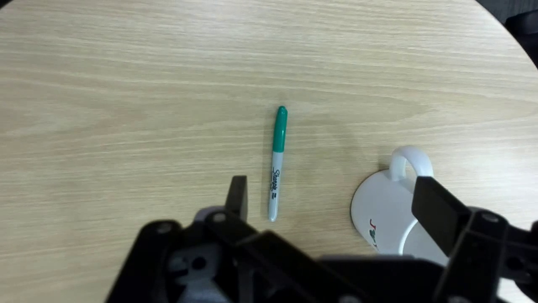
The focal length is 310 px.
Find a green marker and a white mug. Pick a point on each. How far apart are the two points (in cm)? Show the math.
Green marker: at (279, 135), depth: about 34.6 cm
White mug: at (385, 222), depth: about 32.4 cm
Gap across the image: about 14.5 cm
Depth gap = 34.6 - 32.4 = 2.2 cm
Straight-line distance = sqrt(gap across the image^2 + depth gap^2) = sqrt(14.5^2 + 2.2^2) = 14.7 cm
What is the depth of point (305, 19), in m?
0.33
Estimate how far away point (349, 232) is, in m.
0.40
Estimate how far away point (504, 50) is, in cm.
38.3
